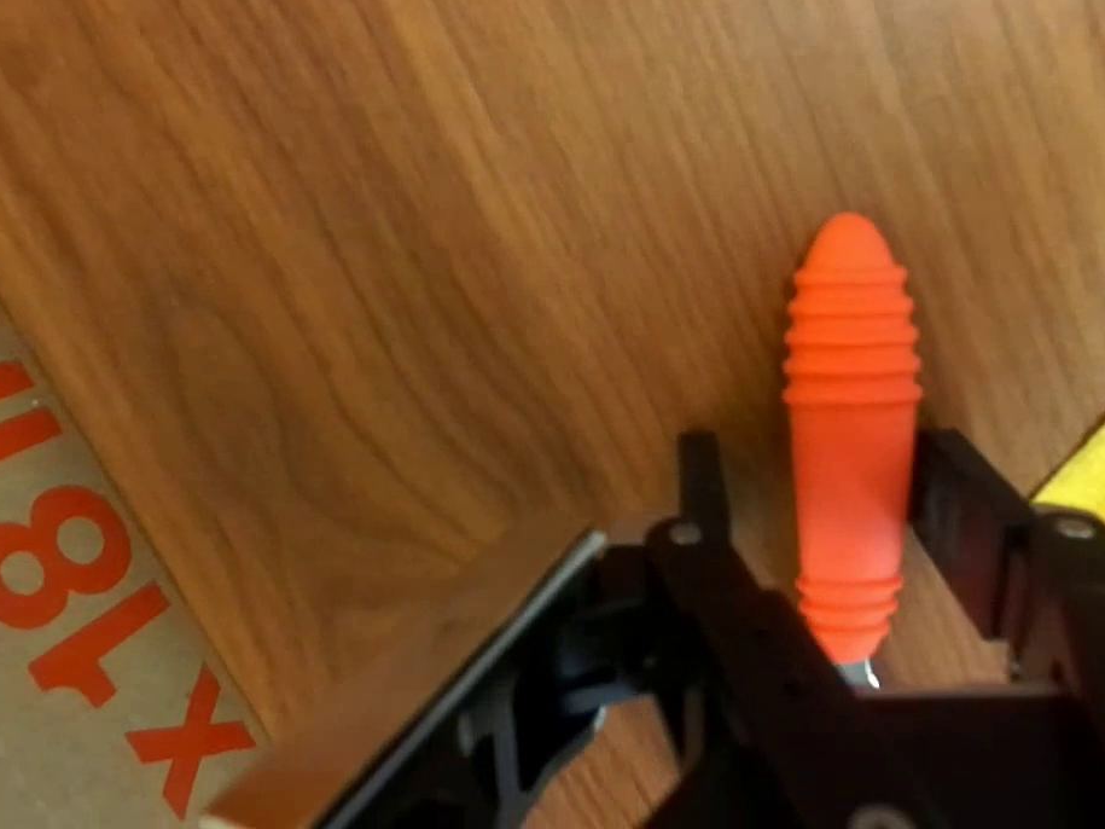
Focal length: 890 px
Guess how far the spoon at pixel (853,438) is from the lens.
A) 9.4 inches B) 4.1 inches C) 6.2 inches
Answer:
C
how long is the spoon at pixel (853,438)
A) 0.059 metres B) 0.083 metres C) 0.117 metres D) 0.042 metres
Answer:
B
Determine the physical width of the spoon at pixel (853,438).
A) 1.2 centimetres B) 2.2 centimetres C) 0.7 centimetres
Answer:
B
